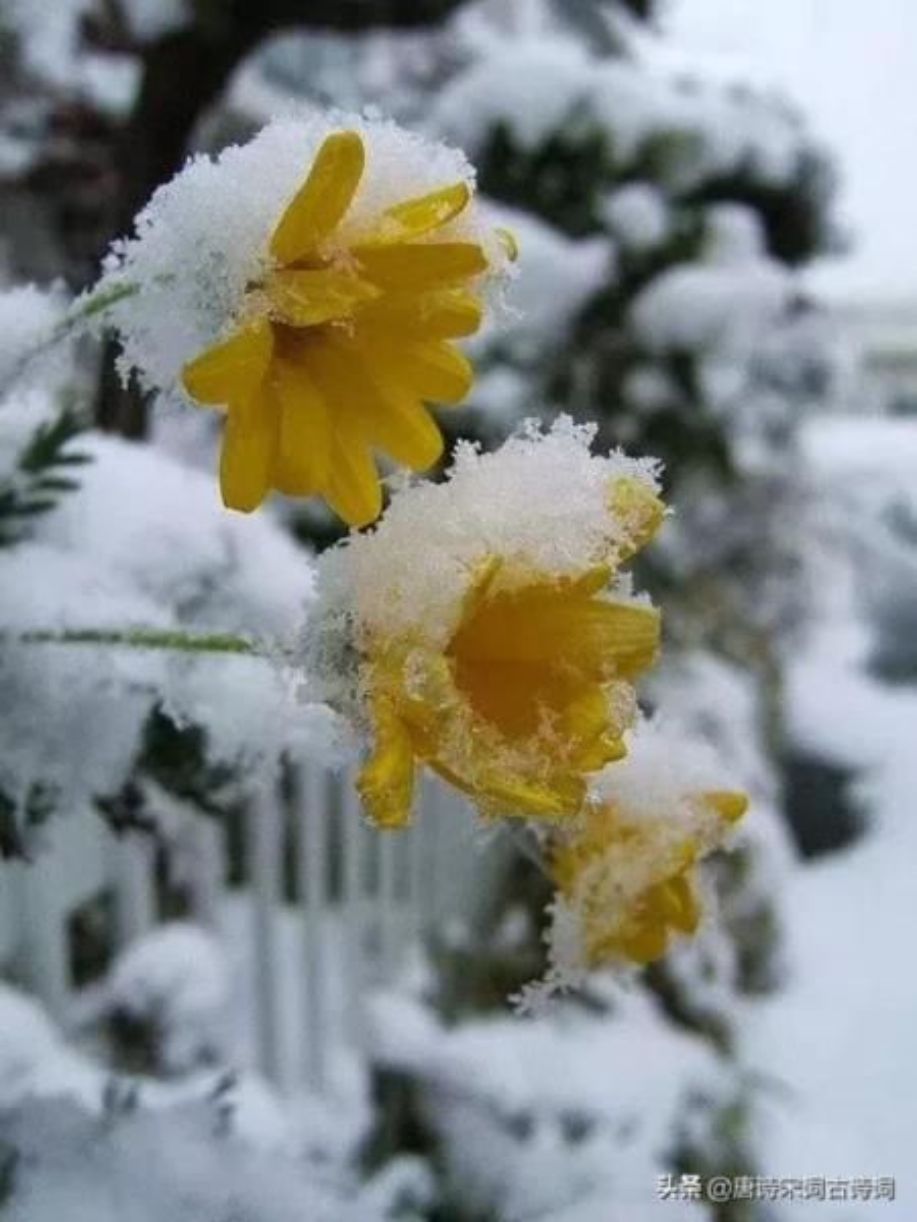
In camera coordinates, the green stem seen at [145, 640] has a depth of 11.6 inches.
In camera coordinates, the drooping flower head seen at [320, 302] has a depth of 9.8 inches.
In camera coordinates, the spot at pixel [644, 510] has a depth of 10.1 inches.
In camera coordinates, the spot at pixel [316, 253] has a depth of 10.0 inches.
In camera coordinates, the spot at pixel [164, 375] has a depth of 10.4 inches.
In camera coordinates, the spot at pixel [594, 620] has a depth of 10.0 inches.
